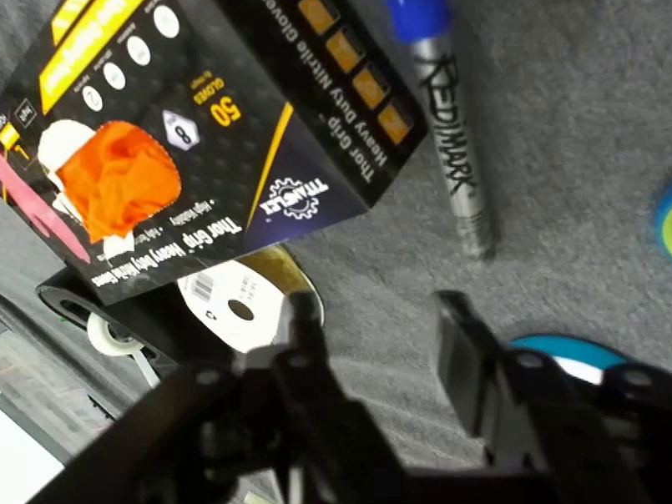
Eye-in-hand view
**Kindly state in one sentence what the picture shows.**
The picture shows a close view, past a dark gripper, of a glove box, a marker, a spool and other small items on a grey cloth.

**What's the depth of the marker seen at [453, 142] in this frame (cm)? A rough figure will do.**
It's 25 cm away.

**Find the distance between the surface at [480, 365] and the camera. Give it in cm. A rough figure will do.**
The surface at [480, 365] sits about 14 cm away.

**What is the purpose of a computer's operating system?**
It manages the computer's hardware and provides services to the programs that run on it.

**Compute the depth of the surface at [285, 168] in camera coordinates. Give it in cm. A rough figure will do.**
It's roughly 24 cm from the lens.

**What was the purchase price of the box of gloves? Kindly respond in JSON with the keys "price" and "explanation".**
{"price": null, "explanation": "The purchase price cannot be determined from the photo."}

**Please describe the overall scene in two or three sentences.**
Several items lie on a grey fabric surface, including a printed box of nitrile gloves, a marker with a blue cap, and a spool with a white label. Dark, out-of-focus gripper parts occupy the lower portion of the view. Round objects with blue or teal edges are partly visible towards the right.

